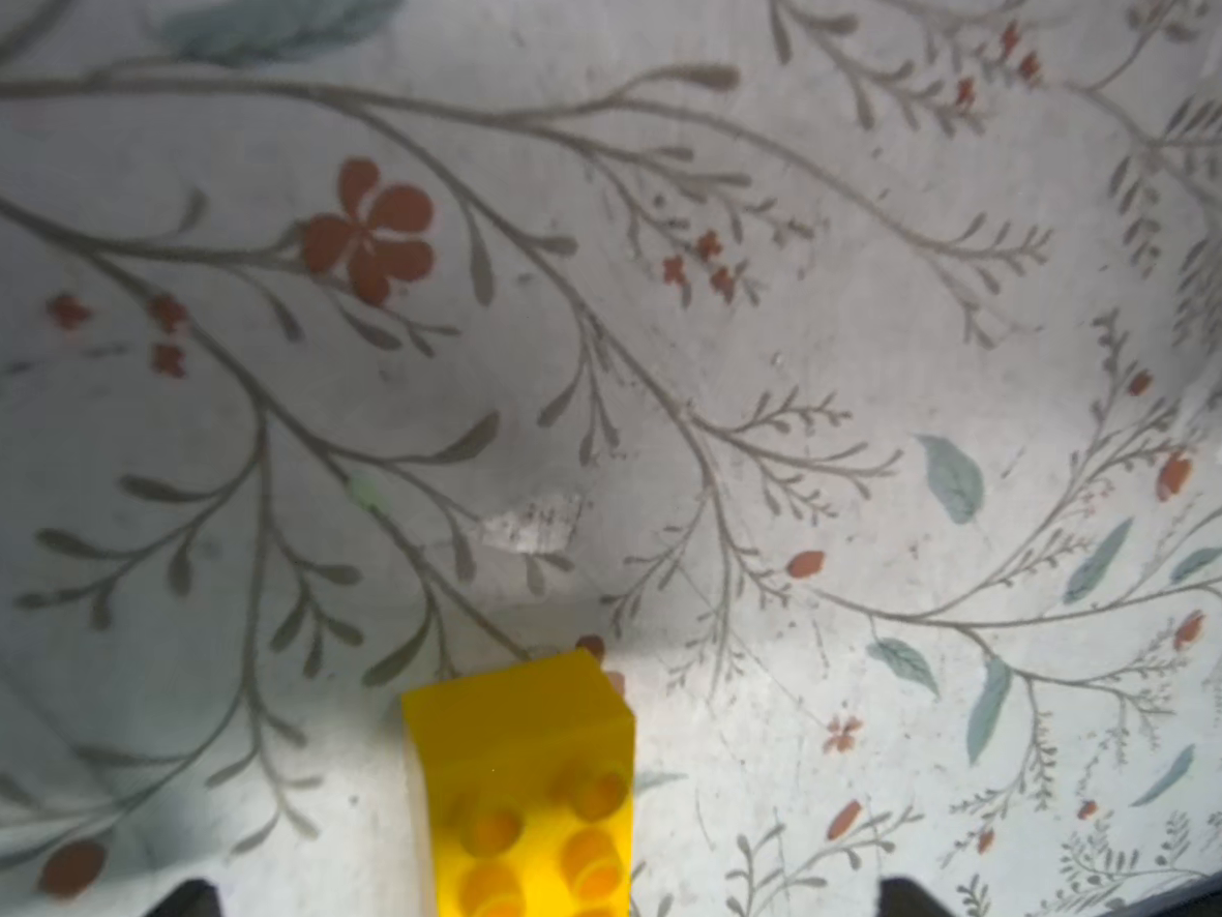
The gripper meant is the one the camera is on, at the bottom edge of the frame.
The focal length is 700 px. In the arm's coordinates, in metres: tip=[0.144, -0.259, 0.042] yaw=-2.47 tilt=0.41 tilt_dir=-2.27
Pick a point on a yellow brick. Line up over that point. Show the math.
Yellow brick: pixel (528, 868)
Where the gripper would land: (524, 879)
Error right in the picture ≈ 0.001 m
Error up in the picture ≈ 0.001 m
Picture right, in the arm's axes = (cos(yaw), sin(yaw)) = (cos(-2.47), sin(-2.47)) = (-0.783, -0.622)
Picture up, in the arm's axes = (-sin(yaw), cos(yaw)) = (0.622, -0.783)
Move = error right × picture right + error up × picture up = 0.001 × (-0.783, -0.622) + 0.001 × (0.622, -0.783) = (0.000, -0.001) m
Goal = tip + move = (0.144, -0.259) + (0.000, -0.001) = (0.144, -0.260) m
Length of the move = √(0.000² + (-0.001)²) = 0.001 m
Lined up already (within 0.02 m)? 0.001 < 0.02, so yes
